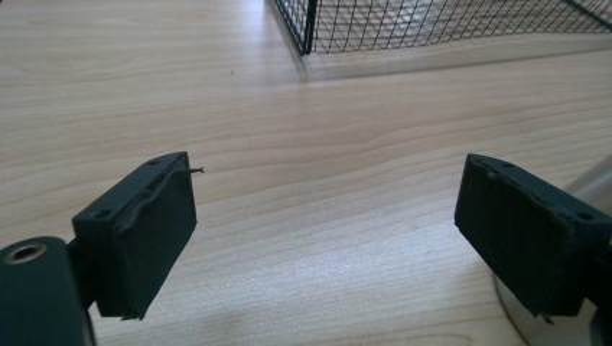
> what's the real distance the spot at pixel (72, 108) to the basket at (311, 28)
roughly 17.3 centimeters
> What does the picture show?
Two dark gripper fingers are over a light wood-grain surface, with a black wire mesh basket at the top and part of a pale rounded object at the right.
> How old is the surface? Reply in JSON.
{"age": null, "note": "can't tell from the photo"}
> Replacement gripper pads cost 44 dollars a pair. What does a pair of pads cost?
44 dollars
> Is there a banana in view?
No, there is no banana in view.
